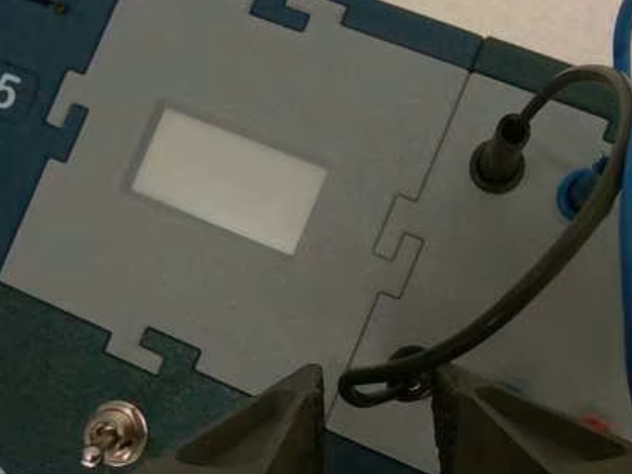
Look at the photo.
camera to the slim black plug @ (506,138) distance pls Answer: I'd say 14.0 cm.
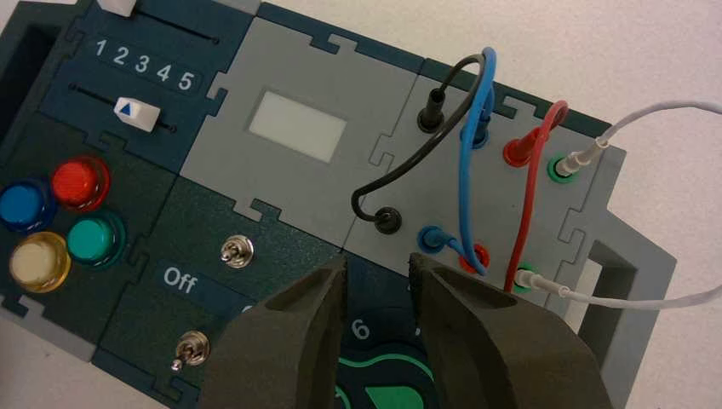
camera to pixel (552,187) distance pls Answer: I'd say 17.5 cm.
